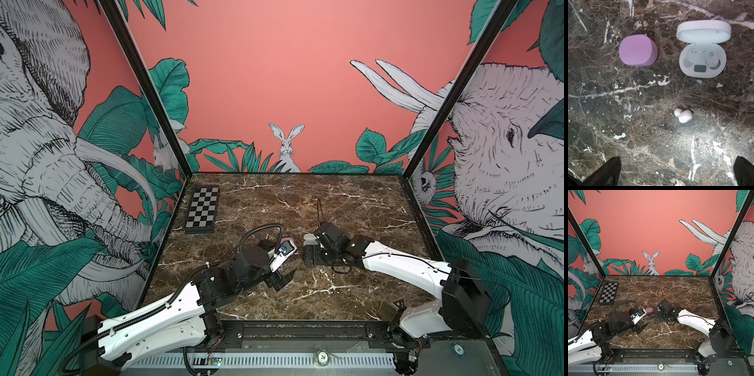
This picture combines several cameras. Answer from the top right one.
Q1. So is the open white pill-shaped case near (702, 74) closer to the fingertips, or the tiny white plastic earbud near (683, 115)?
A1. tiny white plastic earbud

